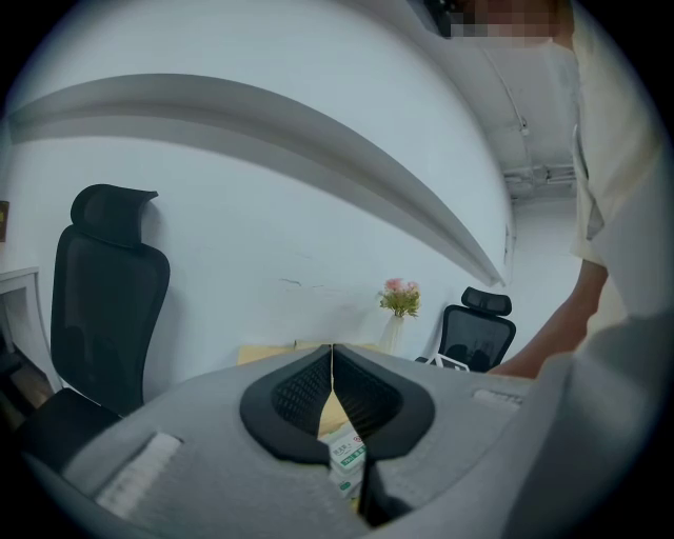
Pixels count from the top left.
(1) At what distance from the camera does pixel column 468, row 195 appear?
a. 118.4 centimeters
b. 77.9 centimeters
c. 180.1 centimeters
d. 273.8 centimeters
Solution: b
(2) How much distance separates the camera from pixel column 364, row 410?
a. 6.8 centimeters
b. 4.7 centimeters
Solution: a
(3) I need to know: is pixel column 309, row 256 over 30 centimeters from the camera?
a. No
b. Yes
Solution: b
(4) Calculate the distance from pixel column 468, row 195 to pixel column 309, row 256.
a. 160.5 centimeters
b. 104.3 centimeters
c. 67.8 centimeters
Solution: b
